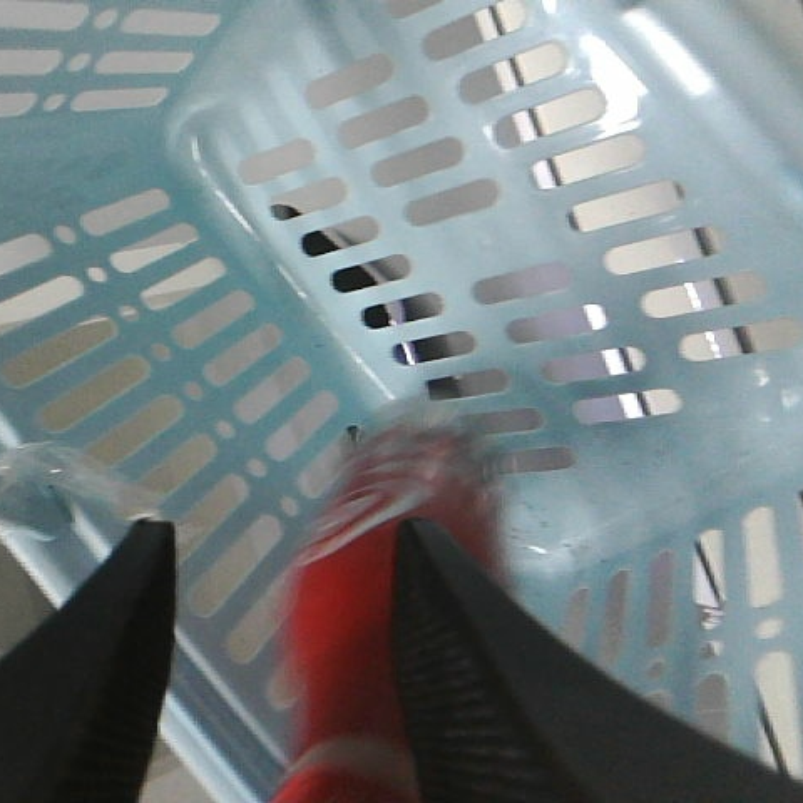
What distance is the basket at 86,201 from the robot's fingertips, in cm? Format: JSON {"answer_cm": 23.0}
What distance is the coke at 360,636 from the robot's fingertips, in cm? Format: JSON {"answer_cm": 4.4}
